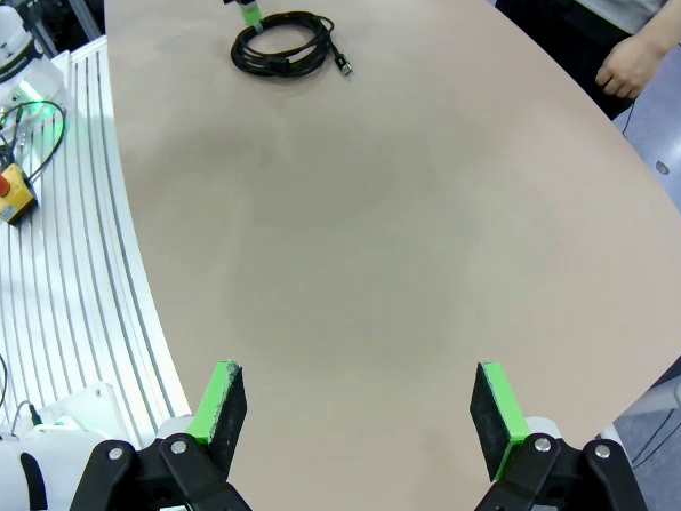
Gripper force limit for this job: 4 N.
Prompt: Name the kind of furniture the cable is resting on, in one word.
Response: Table

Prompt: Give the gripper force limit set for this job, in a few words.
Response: 4 N

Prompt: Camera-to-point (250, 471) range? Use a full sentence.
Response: Looking through the camera, point (250, 471) is about 31.6 cm away.

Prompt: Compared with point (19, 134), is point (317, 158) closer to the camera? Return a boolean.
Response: true

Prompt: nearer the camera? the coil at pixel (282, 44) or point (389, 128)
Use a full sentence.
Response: In this photo, of the coil at pixel (282, 44) and point (389, 128), the one closer to the camera is point (389, 128).

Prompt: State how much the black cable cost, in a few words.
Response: Can't tell from the photo.

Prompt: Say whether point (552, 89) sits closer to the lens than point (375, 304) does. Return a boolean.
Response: false

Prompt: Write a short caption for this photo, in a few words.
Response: Open gripper facing a coiled black cable

